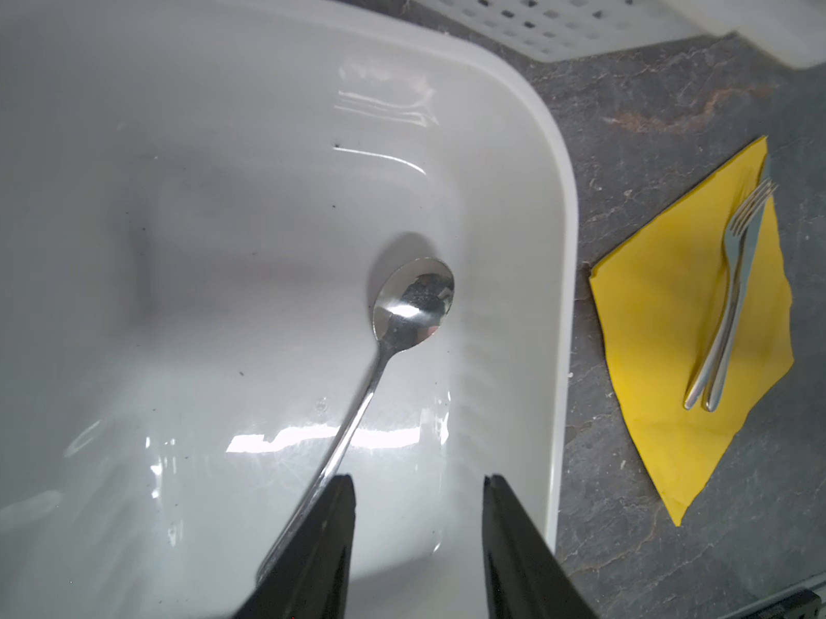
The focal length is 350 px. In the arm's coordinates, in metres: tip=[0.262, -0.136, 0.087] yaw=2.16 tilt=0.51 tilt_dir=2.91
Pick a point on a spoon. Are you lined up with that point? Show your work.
Spoon: pixel (370, 386)
Going straight down, the gripper lands at: (351, 394)
Offset right in the picture ~ 0.009 m
Offset up in the picture ~ 0.002 m
Picture right, in the arm's axes = (cos(yaw), sin(yaw)) = (cos(2.16), sin(2.16)) = (-0.556, 0.831)
Picture up, in the arm's axes = (-sin(yaw), cos(yaw)) = (-0.831, -0.556)
Move = offset right * picture right + offset up * picture up = 0.009 * (-0.556, 0.831) + 0.002 * (-0.831, -0.556) = (-0.007, 0.006) m
New position = tip + move = (0.262, -0.136) + (-0.007, 0.006) = (0.255, -0.130) m
Length of the move = sqrt((-0.007)**2 + 0.006**2) = 0.009 m
Lined up (within 0.02 m)? 0.009 < 0.02, so yes
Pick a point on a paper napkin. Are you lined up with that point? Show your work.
Paper napkin: pixel (666, 321)
Going straight down, the gripper lands at: (351, 394)
Offset right in the picture ~ 0.223 m
Offset up in the picture ~ 0.015 m
Picture right, in the arm's axes = (cos(yaw), sin(yaw)) = (cos(2.16), sin(2.16)) = (-0.556, 0.831)
Picture up, in the arm's axes = (-sin(yaw), cos(yaw)) = (-0.831, -0.556)
Move = offset right * picture right + offset up * picture up = 0.223 * (-0.556, 0.831) + 0.015 * (-0.831, -0.556) = (-0.136, 0.177) m
New position = tip + move = (0.262, -0.136) + (-0.136, 0.177) = (0.126, 0.041) m
Length of the move = sqrt((-0.136)**2 + 0.177**2) = 0.223 m
Lined up (within 0.02 m)? 0.223 >= 0.02, so no
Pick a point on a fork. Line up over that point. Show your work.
Fork: pixel (738, 225)
Going straight down, the gripper lands at: (351, 394)
Offset right in the picture ~ 0.294 m
Offset up in the picture ~ 0.079 m
Picture right, in the arm's axes = (cos(yaw), sin(yaw)) = (cos(2.16), sin(2.16)) = (-0.556, 0.831)
Picture up, in the arm's axes = (-sin(yaw), cos(yaw)) = (-0.831, -0.556)
Move = offset right * picture right + offset up * picture up = 0.294 * (-0.556, 0.831) + 0.079 * (-0.831, -0.556) = (-0.229, 0.200) m
New position = tip + move = (0.262, -0.136) + (-0.229, 0.200) = (0.033, 0.064) m
Length of the move = sqrt((-0.229)**2 + 0.200**2) = 0.304 m
Already lined up (within 0.02 m)? 0.304 >= 0.02, so no
